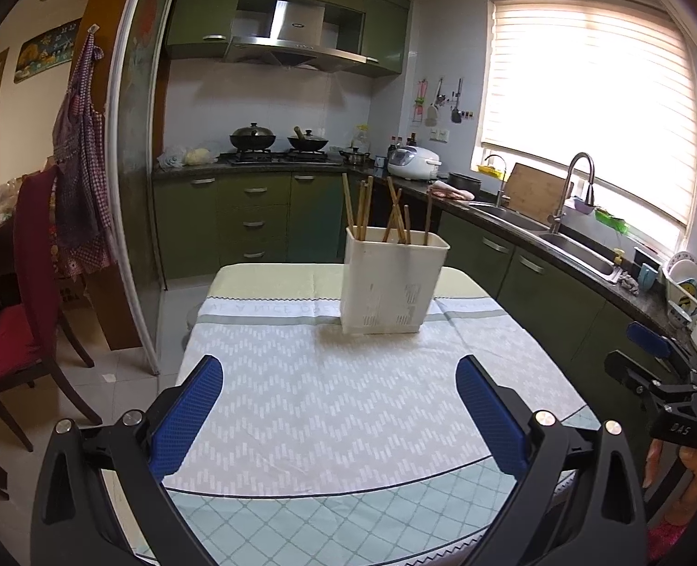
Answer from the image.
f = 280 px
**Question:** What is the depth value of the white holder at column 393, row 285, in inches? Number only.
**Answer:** 15.7

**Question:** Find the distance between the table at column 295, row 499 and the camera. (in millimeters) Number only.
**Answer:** 206

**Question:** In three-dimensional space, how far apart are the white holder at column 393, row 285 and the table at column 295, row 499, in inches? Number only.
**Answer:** 11.8

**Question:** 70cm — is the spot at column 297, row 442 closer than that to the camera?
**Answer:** yes

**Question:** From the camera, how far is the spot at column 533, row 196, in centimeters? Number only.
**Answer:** 122.7

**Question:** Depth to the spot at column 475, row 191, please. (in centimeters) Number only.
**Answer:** 137.4

